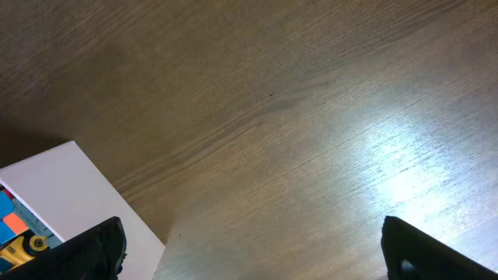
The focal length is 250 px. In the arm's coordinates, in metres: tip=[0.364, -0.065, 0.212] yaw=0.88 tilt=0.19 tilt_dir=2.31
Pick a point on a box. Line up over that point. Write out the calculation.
Box: pixel (70, 187)
Going straight down, the gripper lands at: (242, 125)
Error right in the picture ≈ -0.191 m
Error up in the picture ≈ -0.061 m
Picture right, in the arm's axes = (cos(yaw), sin(yaw)) = (cos(0.88), sin(0.88)) = (0.637, 0.771)
Picture up, in the arm's axes = (-sin(yaw), cos(yaw)) = (-0.771, 0.637)
Move = error right × picture right + error up × picture up = -0.191 × (0.637, 0.771) + (-0.061) × (-0.771, 0.637) = (-0.075, -0.186) m
New position = tip + move = (0.364, -0.065) + (-0.075, -0.186) = (0.289, -0.251) m
Length of the move = √((-0.075)² + (-0.186)²) = 0.201 m
Lined up to begin with (within 0.02 m)? 0.201 ≥ 0.02, so no
